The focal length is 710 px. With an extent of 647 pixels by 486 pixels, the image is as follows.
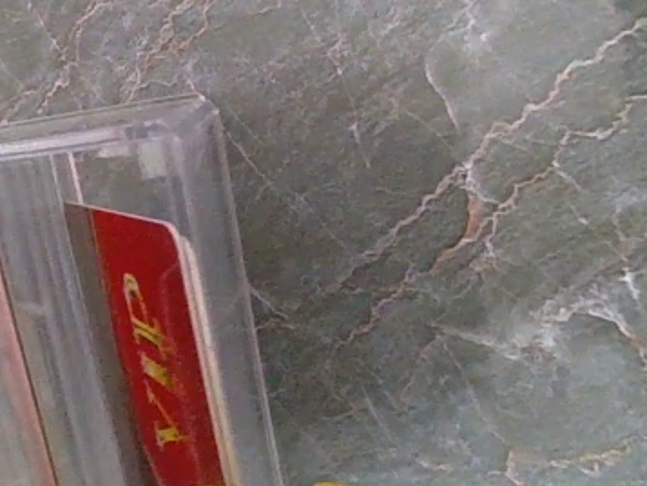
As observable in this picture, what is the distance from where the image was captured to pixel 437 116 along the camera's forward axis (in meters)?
0.129

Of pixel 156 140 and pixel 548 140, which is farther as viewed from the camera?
pixel 156 140

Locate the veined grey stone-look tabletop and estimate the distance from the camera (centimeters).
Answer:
(553, 93), 12.0 centimeters

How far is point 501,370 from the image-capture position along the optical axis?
13.7cm

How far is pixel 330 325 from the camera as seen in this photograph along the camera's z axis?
15.0 cm

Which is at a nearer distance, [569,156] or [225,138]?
[569,156]

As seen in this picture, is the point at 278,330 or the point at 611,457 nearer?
the point at 611,457

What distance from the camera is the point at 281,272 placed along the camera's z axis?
15.2 centimetres

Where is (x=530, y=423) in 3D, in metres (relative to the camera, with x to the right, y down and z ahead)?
(0.039, 0.034, 0.137)

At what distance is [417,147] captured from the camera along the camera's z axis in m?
0.132

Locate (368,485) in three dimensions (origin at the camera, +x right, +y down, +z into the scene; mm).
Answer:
(10, 54, 157)

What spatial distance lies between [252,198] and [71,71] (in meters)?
0.055

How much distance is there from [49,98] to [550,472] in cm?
13.9

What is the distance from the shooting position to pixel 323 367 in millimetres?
154

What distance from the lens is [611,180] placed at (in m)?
0.120

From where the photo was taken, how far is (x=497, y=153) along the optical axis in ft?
0.414

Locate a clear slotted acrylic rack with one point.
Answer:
[136, 147]

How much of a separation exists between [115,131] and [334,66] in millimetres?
53

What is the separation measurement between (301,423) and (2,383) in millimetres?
102
